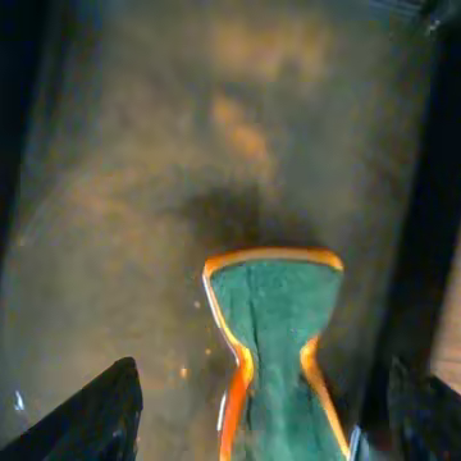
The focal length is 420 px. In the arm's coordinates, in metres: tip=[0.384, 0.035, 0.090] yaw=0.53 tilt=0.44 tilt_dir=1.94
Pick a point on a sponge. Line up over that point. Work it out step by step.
Sponge: at (273, 319)
Spot straight below the gripper: (253, 317)
Error right in the picture ≈ 0.008 m
Error up in the picture ≈ -0.001 m
Picture right, in the arm's axes = (cos(yaw), sin(yaw)) = (cos(0.53), sin(0.53)) = (0.863, 0.506)
Picture up, in the arm's axes = (-sin(yaw), cos(yaw)) = (-0.506, 0.863)
Move = error right × picture right + error up × picture up = 0.008 × (0.863, 0.506) + (-0.001) × (-0.506, 0.863) = (0.007, 0.003) m
Goal = tip + move = (0.384, 0.035) + (0.007, 0.003) = (0.391, 0.038) m
Distance to move = √(0.007² + 0.003²) = 0.008 m
Already lined up (within 0.02 m)? 0.008 < 0.02, so yes
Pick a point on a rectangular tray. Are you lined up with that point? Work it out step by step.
Rectangular tray: at (113, 192)
Spot straight below the gripper: (253, 317)
Error right in the picture ≈ -0.061 m
Error up in the picture ≈ 0.048 m
Picture right, in the arm's axes = (cos(yaw), sin(yaw)) = (cos(0.53), sin(0.53)) = (0.863, 0.506)
Picture up, in the arm's axes = (-sin(yaw), cos(yaw)) = (-0.506, 0.863)
Move = error right × picture right + error up × picture up = -0.061 × (0.863, 0.506) + 0.048 × (-0.506, 0.863) = (-0.077, 0.011) m
Goal = tip + move = (0.384, 0.035) + (-0.077, 0.011) = (0.307, 0.046) m
Distance to move = √((-0.077)² + 0.011²) = 0.078 m
Lined up (within 0.02 m)? 0.078 ≥ 0.02, so no
